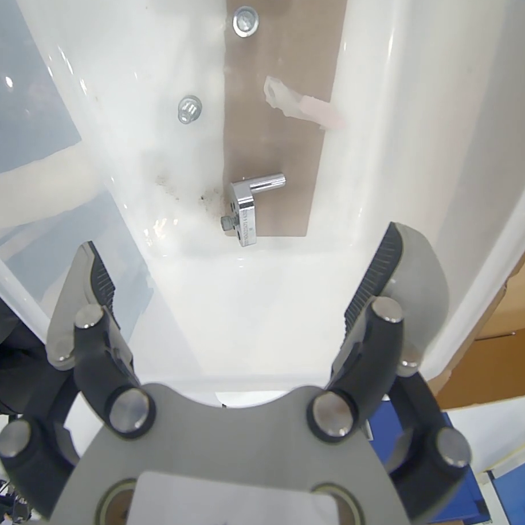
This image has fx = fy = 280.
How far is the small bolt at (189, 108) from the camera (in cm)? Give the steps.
Real size ≈ 1.5 cm
Edges: (189, 95), (189, 123)
Apparent size = 123 - 95 = 28 px
Depth = focal length · real size / apparent size = 280 · 1.5 / 28 = 15.0 cm
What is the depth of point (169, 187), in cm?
18.8
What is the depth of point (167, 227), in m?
0.208
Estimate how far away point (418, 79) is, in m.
0.148
